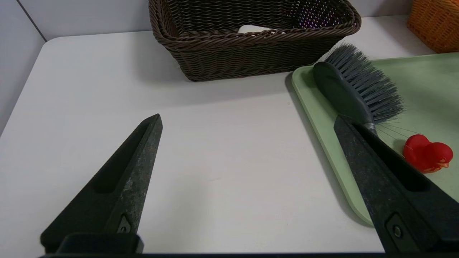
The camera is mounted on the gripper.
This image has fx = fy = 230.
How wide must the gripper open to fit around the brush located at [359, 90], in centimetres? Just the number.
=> 8.3
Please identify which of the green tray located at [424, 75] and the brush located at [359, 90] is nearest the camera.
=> brush
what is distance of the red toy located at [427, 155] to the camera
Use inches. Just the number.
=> 11.0
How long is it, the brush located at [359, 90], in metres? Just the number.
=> 0.130
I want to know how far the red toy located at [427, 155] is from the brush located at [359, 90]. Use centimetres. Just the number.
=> 11.3
